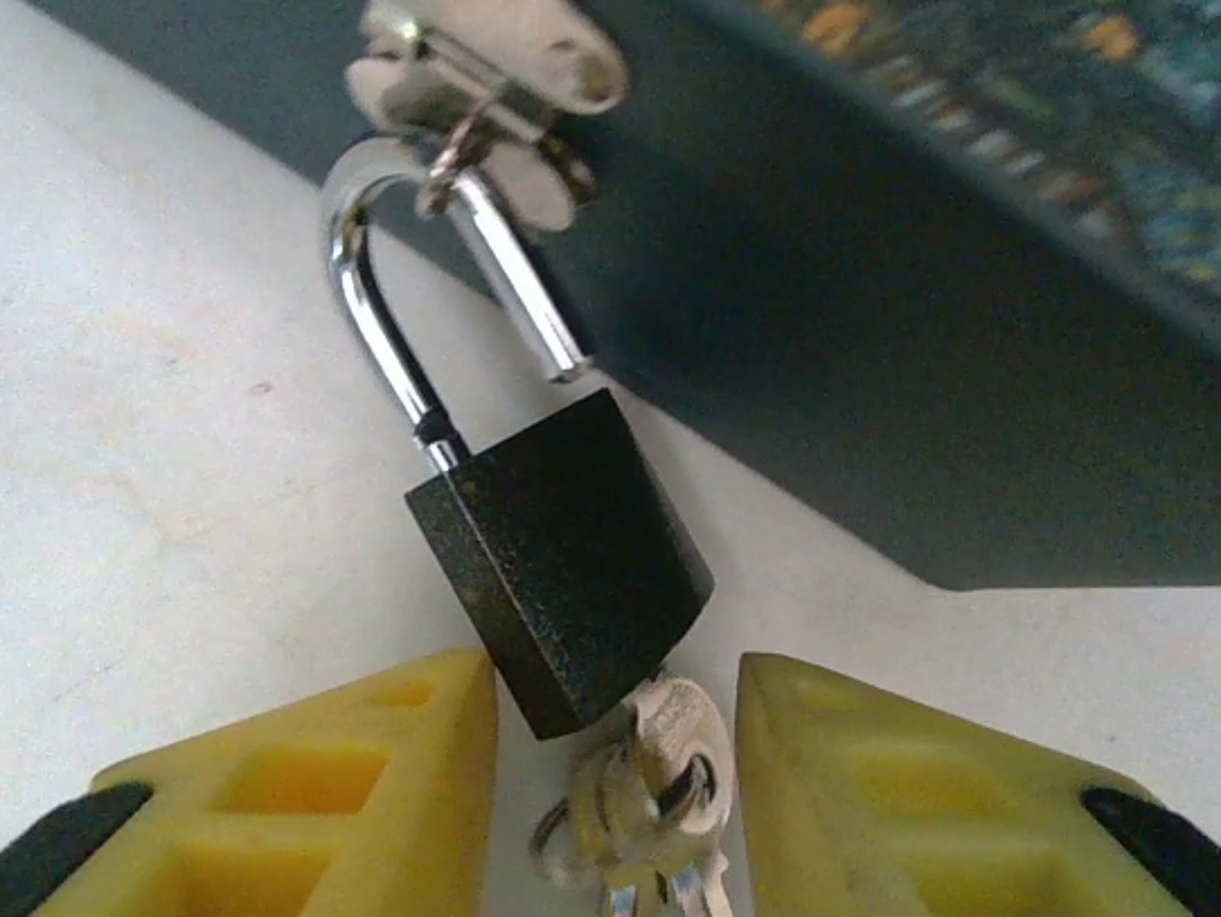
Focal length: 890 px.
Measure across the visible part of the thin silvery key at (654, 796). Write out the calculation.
Actual span ≈ 1.9 cm
Endpoints: (564, 796), (735, 796)
Span in the image = 735 − 564 = 171 px
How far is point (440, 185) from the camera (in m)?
0.071
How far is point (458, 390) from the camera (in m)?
0.114
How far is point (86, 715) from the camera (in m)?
0.098
